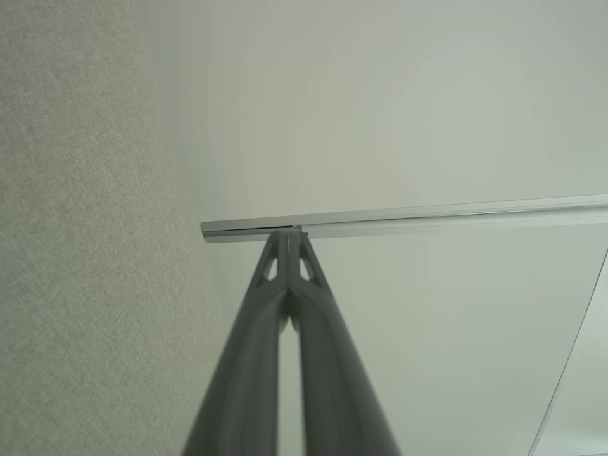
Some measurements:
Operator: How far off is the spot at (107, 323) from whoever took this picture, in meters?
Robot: Approx. 0.214 m
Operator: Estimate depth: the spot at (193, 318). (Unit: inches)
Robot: Approx. 14.3 in
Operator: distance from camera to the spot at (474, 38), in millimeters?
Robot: Approx. 555 mm
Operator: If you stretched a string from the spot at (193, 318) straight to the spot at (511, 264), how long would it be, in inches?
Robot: Approx. 30.1 in
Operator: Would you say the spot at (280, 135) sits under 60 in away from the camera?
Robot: Yes
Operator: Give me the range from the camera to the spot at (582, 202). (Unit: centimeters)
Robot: Approx. 69.5 cm
